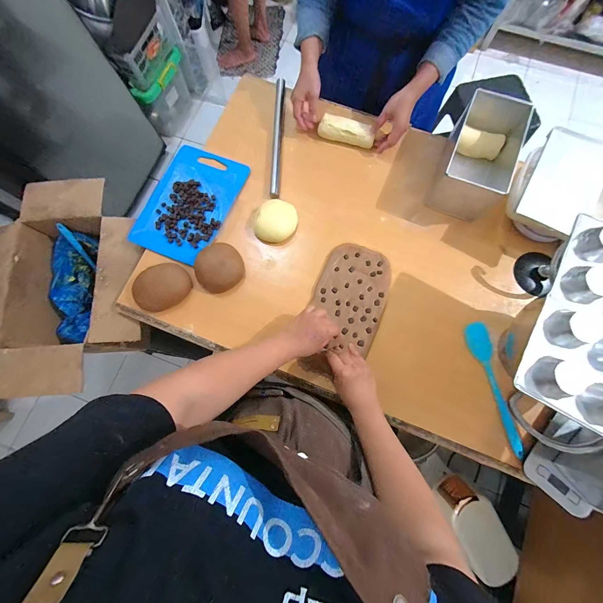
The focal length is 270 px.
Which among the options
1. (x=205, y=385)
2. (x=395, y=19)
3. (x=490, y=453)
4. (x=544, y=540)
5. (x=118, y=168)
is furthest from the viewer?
(x=118, y=168)

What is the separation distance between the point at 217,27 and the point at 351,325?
6.977ft

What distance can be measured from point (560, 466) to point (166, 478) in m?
0.694

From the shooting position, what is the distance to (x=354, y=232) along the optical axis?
0.652 metres

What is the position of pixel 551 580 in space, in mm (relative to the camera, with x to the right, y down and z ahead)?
(726, 809, 786)

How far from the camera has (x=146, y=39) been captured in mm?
1209

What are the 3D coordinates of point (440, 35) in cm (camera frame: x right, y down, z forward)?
(29.5, -56.4, 57.5)

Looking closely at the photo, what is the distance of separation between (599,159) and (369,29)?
185.6 cm

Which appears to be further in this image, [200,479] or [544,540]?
[544,540]

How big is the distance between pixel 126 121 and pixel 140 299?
4.263 ft

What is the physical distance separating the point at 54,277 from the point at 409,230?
3.082 feet

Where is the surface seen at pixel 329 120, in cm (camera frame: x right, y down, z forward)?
(6.9, -44.7, 66.9)

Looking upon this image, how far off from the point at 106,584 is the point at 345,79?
939mm

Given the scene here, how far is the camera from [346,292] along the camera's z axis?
613 mm

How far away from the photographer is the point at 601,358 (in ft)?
1.241

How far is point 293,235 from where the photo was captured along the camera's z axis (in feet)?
2.124

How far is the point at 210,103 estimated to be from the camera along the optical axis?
1.653 m

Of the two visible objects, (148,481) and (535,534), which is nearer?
(148,481)

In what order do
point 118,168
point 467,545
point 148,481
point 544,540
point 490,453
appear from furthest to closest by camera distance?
point 118,168 → point 544,540 → point 467,545 → point 490,453 → point 148,481

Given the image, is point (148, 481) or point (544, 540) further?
point (544, 540)

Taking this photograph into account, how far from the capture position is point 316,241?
645mm

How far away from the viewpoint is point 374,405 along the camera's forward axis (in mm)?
450

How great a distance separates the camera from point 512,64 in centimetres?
158.7
